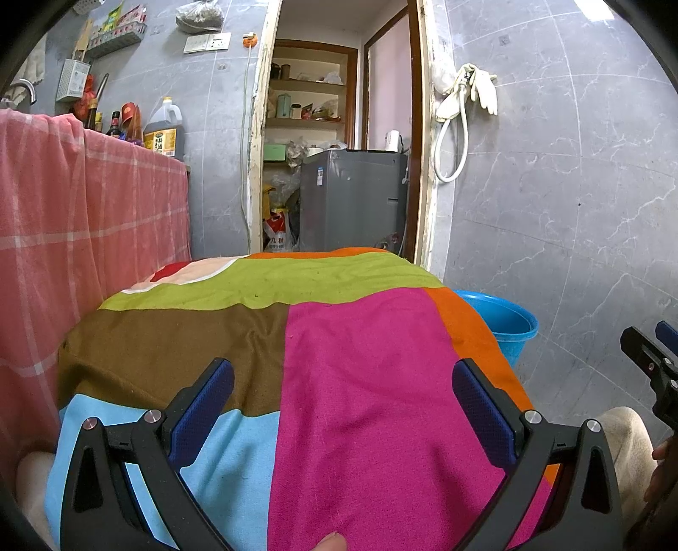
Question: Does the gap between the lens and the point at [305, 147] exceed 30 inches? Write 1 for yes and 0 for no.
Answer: 1

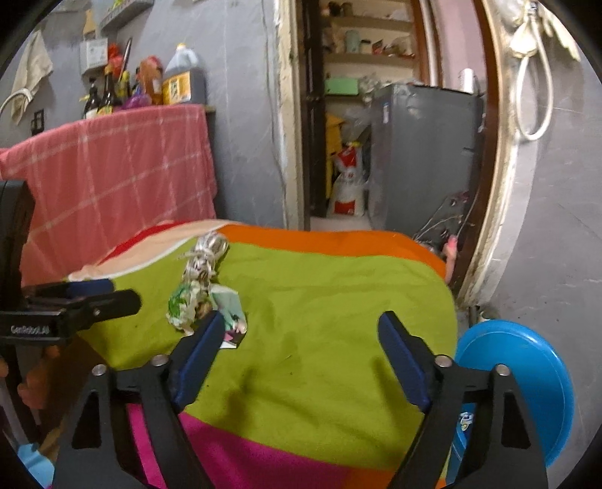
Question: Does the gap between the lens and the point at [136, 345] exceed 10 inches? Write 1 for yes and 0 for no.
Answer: 0

